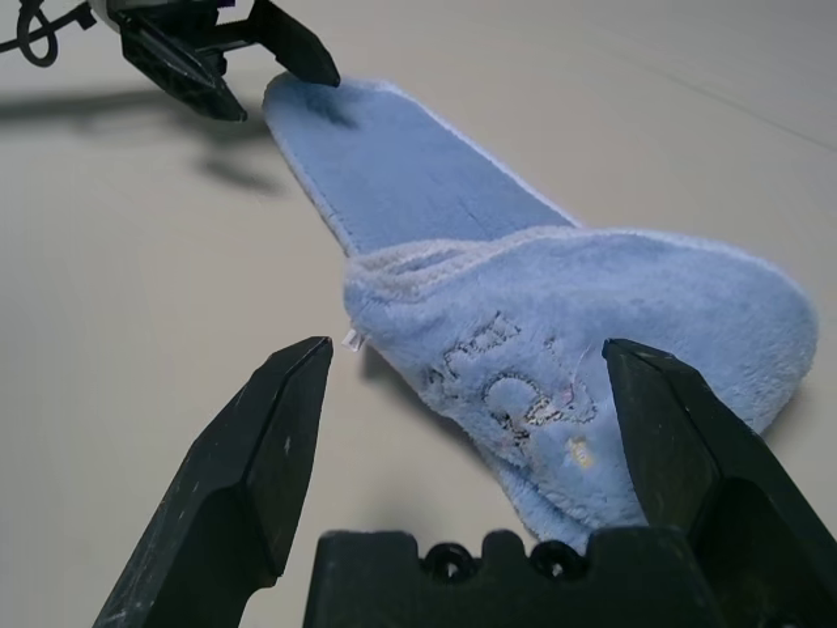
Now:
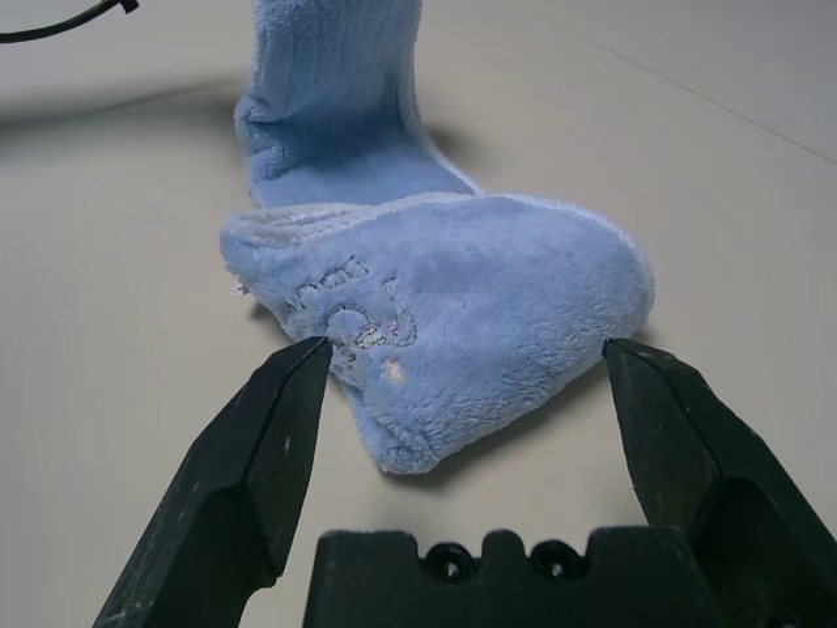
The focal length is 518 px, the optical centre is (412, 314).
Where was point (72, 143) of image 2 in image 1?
[112, 136]
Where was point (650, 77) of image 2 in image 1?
[656, 74]
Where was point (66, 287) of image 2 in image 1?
[121, 265]
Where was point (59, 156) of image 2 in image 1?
[101, 148]
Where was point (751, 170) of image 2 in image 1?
[757, 158]
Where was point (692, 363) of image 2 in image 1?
hidden
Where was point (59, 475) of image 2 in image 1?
[134, 428]
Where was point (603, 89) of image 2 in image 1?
[611, 85]
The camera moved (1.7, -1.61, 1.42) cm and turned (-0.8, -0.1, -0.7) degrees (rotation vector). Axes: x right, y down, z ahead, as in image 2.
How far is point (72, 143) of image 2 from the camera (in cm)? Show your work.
In image 1: (112, 136)
Lens distortion: small
Without the rotation = (112, 136) rotated by (0.8, 0.1, 0.7) degrees = (114, 124)
Shift in x = 114 − 72 = 42 px
Pixels from centre = 114 − 412 = -298 px
Depth = (focal length × move right − pixels from centre × move ahead) ÷ shift = (518 × 1.7 − (-298) × 1.42) ÷ 42 = (880.6 − (-423.16)) ÷ 42 = 1303.76 ÷ 42 = 31.0 cm
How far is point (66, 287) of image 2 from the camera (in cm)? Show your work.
In image 1: (121, 265)
Lens distortion: small
Without the rotation = (121, 265) rotated by (0.8, 0.1, 0.7) degrees = (122, 254)
Shift in x = 122 − 66 = 56 px
Pixels from centre = 122 − 412 = -290 px
Depth = (focal length × move right − pixels from centre × move ahead) ÷ shift = (518 × 1.7 − (-290) × 1.42) ÷ 56 = (880.6 − (-411.8)) ÷ 56 = 1292.4 ÷ 56 = 23.1 cm
